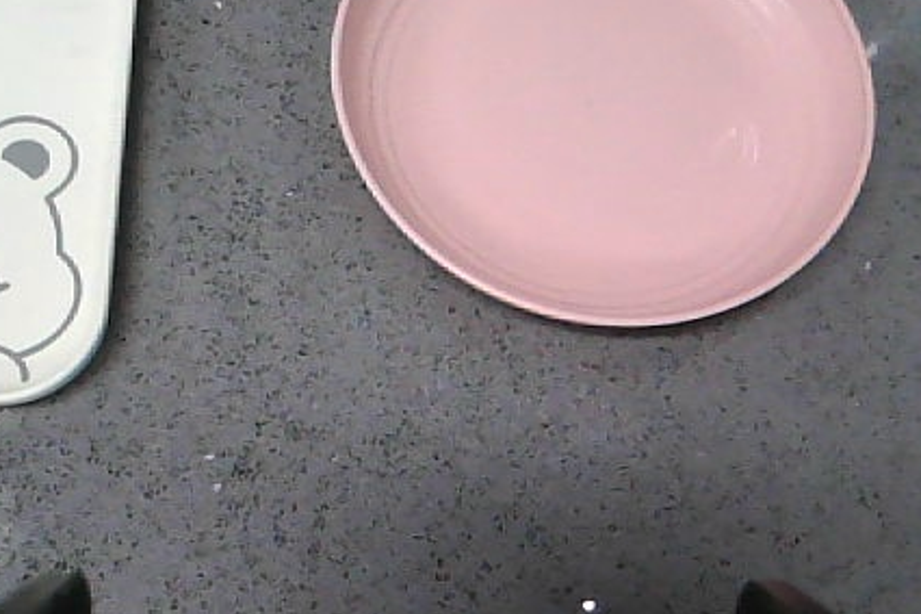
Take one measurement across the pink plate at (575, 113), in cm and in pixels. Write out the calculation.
True size ~ 19.4 cm
Endpoints: (339, 113), (872, 113)
Size in pixels = 872 - 339 = 533 px
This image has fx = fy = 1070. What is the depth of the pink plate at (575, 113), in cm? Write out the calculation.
Depth = focal length * true size / size in pixels = 1070 * 19.4 / 533 = 38.9 cm
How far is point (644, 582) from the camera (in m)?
0.362
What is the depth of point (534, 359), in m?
0.384
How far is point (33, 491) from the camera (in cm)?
35.6
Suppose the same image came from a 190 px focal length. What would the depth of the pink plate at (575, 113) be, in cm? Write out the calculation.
Depth = focal length * true size / size in pixels = 190 * 19.4 / 533 = 6.9 cm
